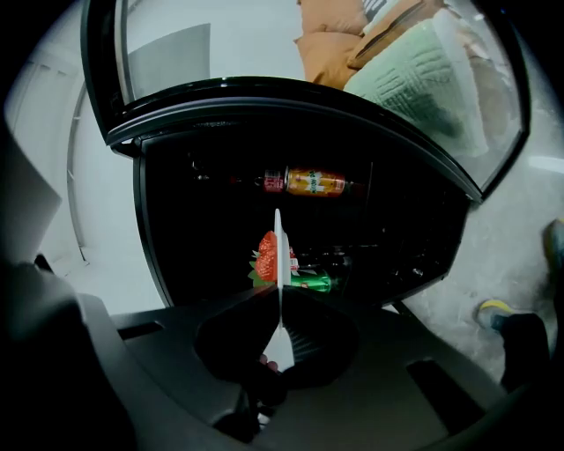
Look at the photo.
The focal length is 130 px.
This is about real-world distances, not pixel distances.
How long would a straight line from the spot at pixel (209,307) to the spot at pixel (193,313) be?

8 millimetres

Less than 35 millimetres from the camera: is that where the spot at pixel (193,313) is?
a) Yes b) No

b

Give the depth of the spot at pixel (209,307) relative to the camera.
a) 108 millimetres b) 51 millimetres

b

